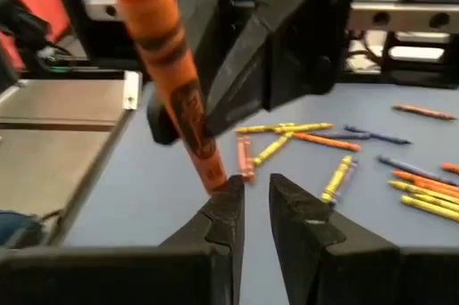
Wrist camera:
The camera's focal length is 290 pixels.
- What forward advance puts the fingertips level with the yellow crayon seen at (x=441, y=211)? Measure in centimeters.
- 17.2 centimeters
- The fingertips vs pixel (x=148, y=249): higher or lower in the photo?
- higher
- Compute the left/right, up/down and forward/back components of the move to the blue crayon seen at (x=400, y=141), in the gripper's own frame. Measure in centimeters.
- right: 23.5 centimeters; down: 8.5 centimeters; forward: 28.6 centimeters
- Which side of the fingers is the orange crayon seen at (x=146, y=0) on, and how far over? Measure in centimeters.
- left: 2.3 centimeters
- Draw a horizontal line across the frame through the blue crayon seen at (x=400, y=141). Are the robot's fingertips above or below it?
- below
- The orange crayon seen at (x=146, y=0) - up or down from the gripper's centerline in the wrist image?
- up
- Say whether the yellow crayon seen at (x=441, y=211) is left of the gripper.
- no
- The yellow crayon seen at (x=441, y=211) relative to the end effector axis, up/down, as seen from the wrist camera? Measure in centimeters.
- down: 12.6 centimeters
